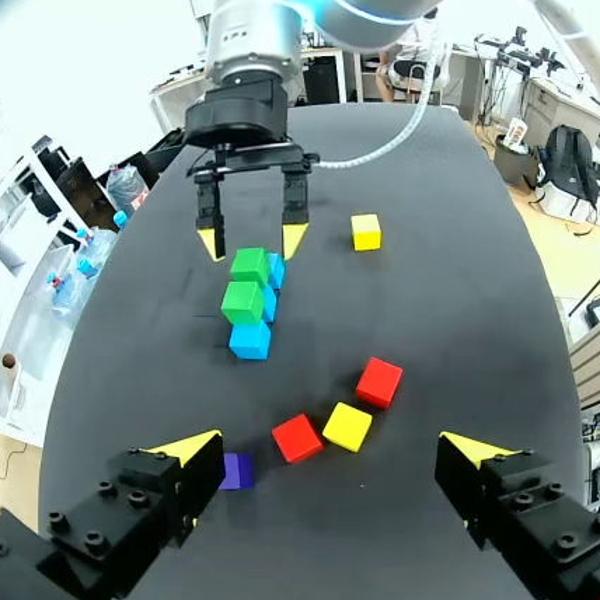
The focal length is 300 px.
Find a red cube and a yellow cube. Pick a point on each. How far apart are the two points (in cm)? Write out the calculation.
Red cube: pixel (379, 382), depth ~ 23.6 cm
Yellow cube: pixel (348, 424), depth ~ 22.2 cm
Difference in the image plane ~ 4.0 cm
Depth difference = 23.6 - 22.2 = 1.4 cm
Distance = sqrt(difference in the image plane**2 + depth difference**2) = sqrt(4.0**2 + 1.4**2) = 4.2 cm
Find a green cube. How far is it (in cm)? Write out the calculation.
Location: (241, 304)
Edge pixels: (242, 282), (242, 324)
Span in the image = 324 - 282 = 42 px
Actual span ~ 3.8 cm
Distance = focal length * actual span / span in the image = 300 * 3.8 / 42 = 27.1 cm
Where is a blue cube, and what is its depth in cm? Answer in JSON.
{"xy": [251, 339], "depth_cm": 26.5}
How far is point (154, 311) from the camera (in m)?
0.34
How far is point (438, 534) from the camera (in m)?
0.19
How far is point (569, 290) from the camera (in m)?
1.10
